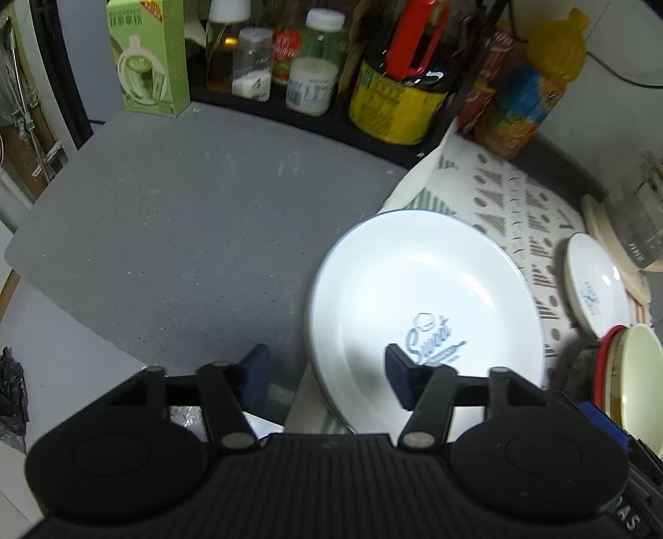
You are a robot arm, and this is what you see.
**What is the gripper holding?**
The gripper does not appear to be holding anything.

**Does the spot at pixel column 247, row 173 sit beyond the 30 inches mark from the camera? Format: JSON**
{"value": false}

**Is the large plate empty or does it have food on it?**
The large plate is empty.

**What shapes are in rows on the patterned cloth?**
Triangles

